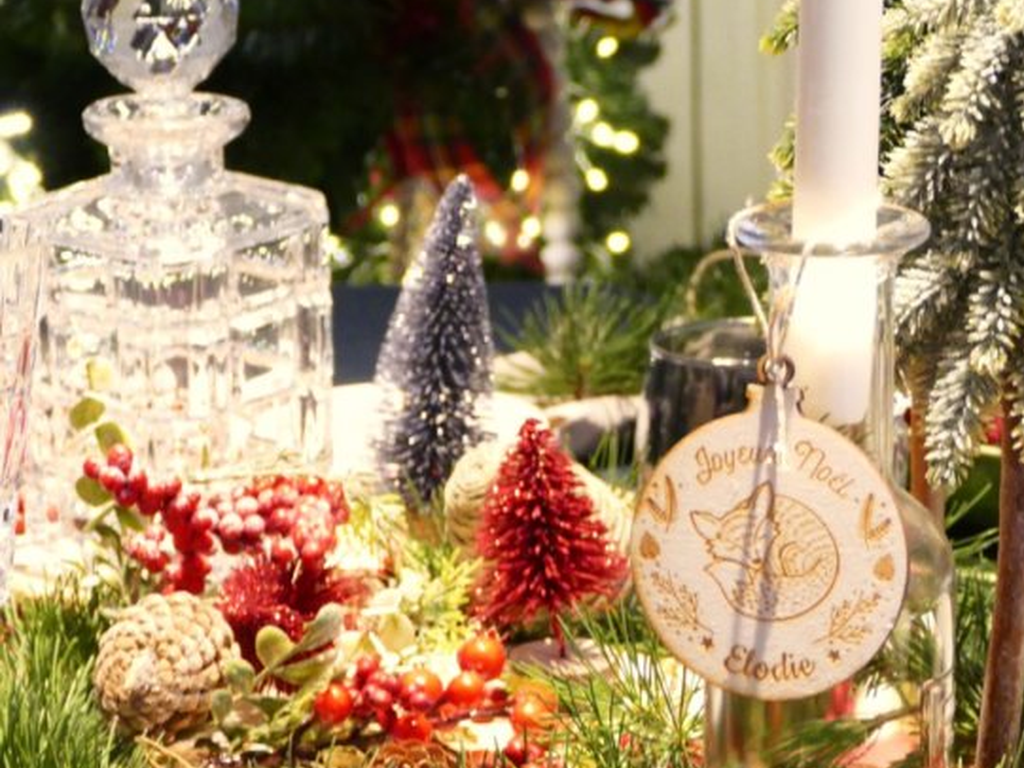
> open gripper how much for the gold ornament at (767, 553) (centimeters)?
7.7
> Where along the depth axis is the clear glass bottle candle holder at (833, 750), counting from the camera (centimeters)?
104.2
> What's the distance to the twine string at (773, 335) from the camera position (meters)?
1.027
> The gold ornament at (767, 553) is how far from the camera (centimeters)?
102.4
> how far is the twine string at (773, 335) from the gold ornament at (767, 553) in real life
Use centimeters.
5.8
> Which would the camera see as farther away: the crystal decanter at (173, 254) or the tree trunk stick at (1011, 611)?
crystal decanter
